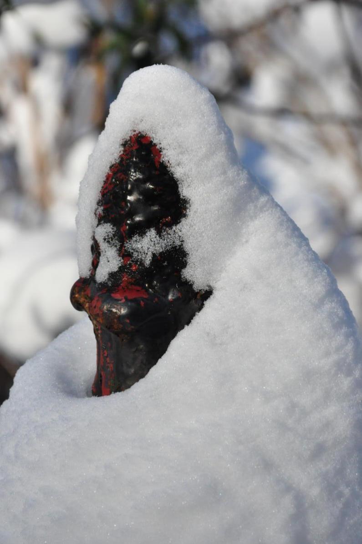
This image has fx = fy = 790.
Prompt: the snow-covered fence post, width
Response: Around 5.7 cm.

Prompt: What's the camera's distance to the snow-covered fence post?
Response: Around 37.5 cm.

